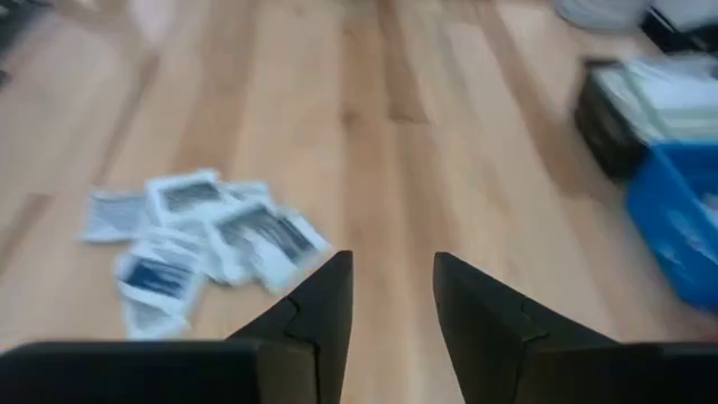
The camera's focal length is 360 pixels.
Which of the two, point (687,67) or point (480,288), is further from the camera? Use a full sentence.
Comparing how far point (687,67) and point (480,288) are from the camera, the farther is point (687,67).
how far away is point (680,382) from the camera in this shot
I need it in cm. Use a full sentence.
The camera sees point (680,382) at a depth of 3.6cm.
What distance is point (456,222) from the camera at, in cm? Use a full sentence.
Point (456,222) lies at roughly 27.1cm from the camera.
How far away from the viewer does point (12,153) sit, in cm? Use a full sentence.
The distance from the camera to point (12,153) comes out to 27.6cm.
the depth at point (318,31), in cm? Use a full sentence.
From where the picture was taken, point (318,31) is about 41.5cm away.
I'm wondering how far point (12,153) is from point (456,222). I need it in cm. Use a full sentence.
The actual distance between point (456,222) and point (12,153) is close to 34.2cm.
